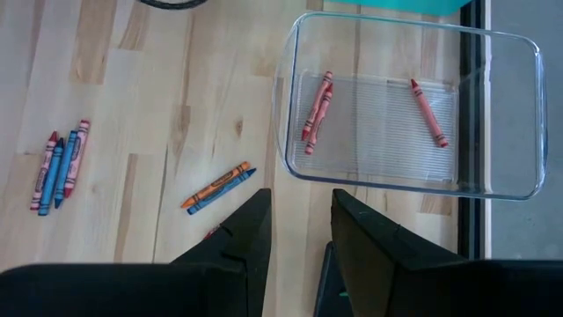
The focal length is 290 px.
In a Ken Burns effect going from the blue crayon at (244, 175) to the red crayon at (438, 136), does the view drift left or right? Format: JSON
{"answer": "right"}

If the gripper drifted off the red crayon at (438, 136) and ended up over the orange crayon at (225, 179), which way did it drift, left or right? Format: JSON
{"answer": "left"}

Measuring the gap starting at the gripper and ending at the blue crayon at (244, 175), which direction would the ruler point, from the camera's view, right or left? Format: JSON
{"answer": "left"}

